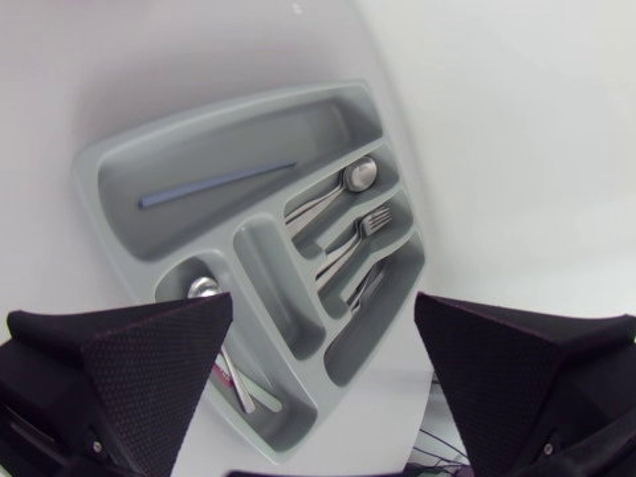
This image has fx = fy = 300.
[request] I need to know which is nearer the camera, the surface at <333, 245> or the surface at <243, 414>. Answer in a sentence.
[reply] Of the surface at <333, 245> and the surface at <243, 414>, the lower depth value goes to the surface at <243, 414>.
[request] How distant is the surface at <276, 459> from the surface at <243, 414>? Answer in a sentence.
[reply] Taking depth into account, the surface at <243, 414> and the surface at <276, 459> are 5.0 centimeters apart.
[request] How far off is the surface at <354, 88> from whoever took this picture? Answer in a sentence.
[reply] From the lens, the surface at <354, 88> is about 34.7 centimeters away.
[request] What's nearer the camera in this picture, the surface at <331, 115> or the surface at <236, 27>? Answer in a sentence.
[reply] Between the surface at <331, 115> and the surface at <236, 27>, the lens is nearest to the surface at <236, 27>.
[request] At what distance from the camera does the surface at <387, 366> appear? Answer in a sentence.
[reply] The range from the camera to the surface at <387, 366> is 42.6 centimeters.
